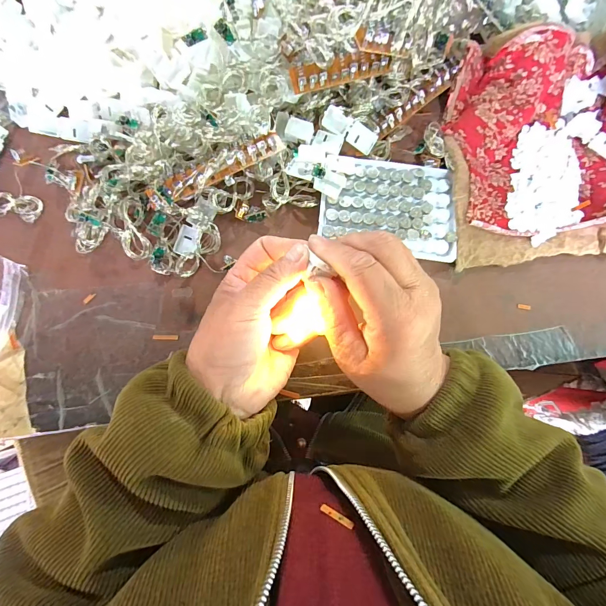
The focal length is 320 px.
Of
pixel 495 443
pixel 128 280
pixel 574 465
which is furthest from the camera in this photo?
pixel 128 280

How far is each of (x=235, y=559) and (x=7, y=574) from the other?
0.443ft

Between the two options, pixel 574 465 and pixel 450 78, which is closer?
pixel 574 465

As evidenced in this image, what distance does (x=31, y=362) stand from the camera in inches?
11.02

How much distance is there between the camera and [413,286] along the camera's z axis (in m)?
0.18

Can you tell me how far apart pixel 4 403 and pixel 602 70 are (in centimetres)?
63.9

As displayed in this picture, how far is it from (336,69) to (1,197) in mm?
328

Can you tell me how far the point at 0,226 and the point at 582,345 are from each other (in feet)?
1.81

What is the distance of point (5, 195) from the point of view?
301 millimetres

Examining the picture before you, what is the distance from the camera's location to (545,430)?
0.22 m

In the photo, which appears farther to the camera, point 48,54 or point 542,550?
point 48,54

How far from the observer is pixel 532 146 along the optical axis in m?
0.32

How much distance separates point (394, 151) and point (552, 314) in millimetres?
220

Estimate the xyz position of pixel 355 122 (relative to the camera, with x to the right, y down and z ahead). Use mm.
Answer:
(49, -170, 305)

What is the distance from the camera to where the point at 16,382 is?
27.5cm

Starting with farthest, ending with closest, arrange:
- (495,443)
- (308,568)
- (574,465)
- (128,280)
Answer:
(128,280) > (574,465) > (495,443) > (308,568)

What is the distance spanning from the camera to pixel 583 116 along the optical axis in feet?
1.07

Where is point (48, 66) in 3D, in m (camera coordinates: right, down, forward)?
(-0.238, -0.220, 0.303)

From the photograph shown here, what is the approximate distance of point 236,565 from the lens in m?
0.16

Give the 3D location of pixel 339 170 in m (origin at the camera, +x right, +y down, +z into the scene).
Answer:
(0.034, -0.125, 0.305)

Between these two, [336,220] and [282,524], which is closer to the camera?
[282,524]

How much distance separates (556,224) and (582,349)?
0.394ft

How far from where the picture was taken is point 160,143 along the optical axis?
0.28 metres
